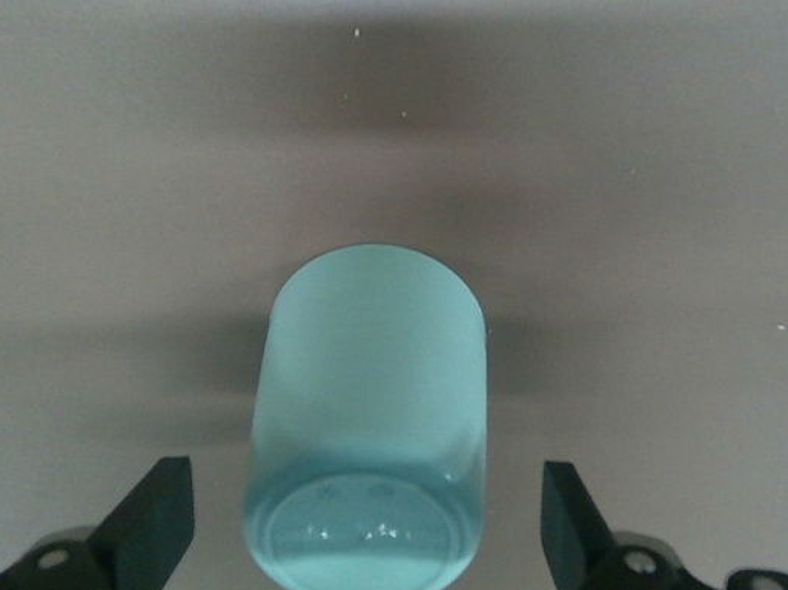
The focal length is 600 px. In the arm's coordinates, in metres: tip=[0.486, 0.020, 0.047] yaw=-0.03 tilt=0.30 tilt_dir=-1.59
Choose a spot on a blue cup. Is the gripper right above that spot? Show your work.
Blue cup: at (366, 472)
Where the gripper would land: (373, 475)
Offset right in the picture ≈ 0.000 m
Offset up in the picture ≈ 0.028 m
Picture right, in the arm's axes = (cos(yaw), sin(yaw)) = (cos(-0.03), sin(-0.03)) = (1.000, -0.030)
Picture up, in the arm's axes = (-sin(yaw), cos(yaw)) = (0.030, 1.000)
Move = offset right · picture right + offset up · picture up = 0.000 · (1.000, -0.030) + 0.028 · (0.030, 1.000) = (0.001, 0.028) m
Goal = tip + move = (0.486, 0.020) + (0.001, 0.028) = (0.487, 0.048) m
Length of the move = √(0.001² + 0.028²) = 0.028 m
Lined up (within 0.02 m)? 0.028 ≥ 0.02, so no
